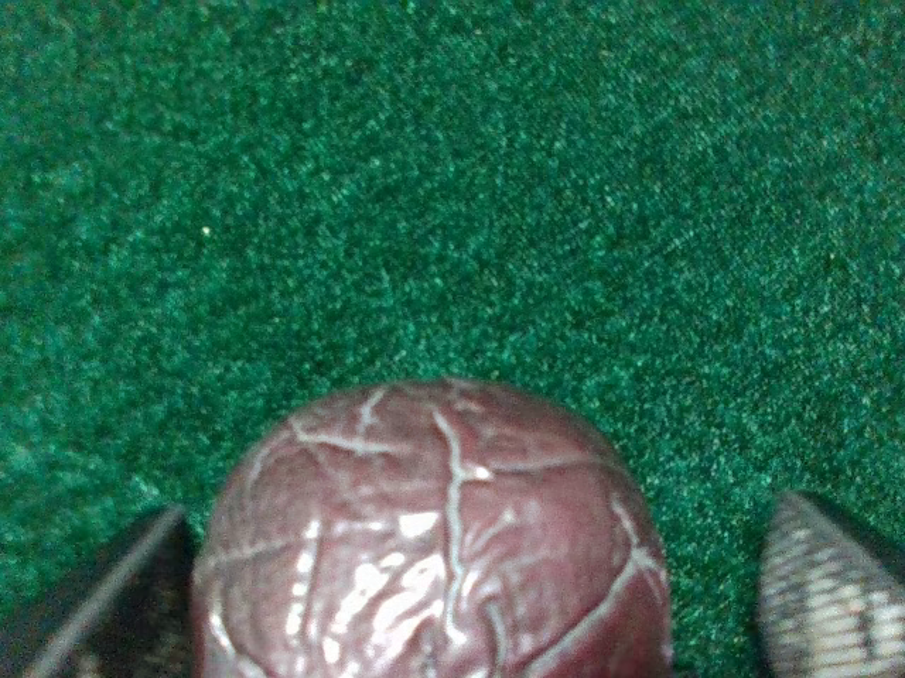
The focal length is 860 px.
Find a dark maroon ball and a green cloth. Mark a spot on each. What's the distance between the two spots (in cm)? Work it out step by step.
Dark maroon ball: pixel (447, 528), depth ≈ 7.9 cm
Green cloth: pixel (627, 211), depth ≈ 13.9 cm
Gap in the image plane ≈ 4.7 cm
Depth gap = 13.9 - 7.9 = 6.0 cm
Straight-line distance = √(gap in the image plane² + depth gap²) = √(4.7² + 6.0²) = 7.6 cm
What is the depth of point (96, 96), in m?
0.134
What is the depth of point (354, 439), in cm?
8.8
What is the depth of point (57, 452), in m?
0.132
